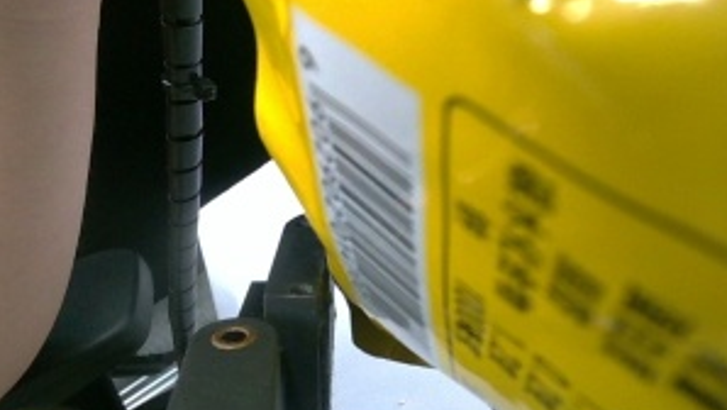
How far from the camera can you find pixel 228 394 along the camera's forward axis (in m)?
0.069

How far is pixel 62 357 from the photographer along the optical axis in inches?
9.69

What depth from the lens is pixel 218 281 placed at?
340 mm

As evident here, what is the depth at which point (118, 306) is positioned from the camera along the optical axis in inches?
10.36

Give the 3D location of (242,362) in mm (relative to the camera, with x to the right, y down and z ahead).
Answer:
(-17, 23, 75)

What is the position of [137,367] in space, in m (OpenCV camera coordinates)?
(-0.548, 0.395, 1.261)

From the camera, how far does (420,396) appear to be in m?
0.226

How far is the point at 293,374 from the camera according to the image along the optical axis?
87mm

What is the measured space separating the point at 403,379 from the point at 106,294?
160 millimetres

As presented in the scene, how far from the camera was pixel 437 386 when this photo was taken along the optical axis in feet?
0.739

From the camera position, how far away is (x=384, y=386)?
23.7cm

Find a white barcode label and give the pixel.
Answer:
(364, 179)
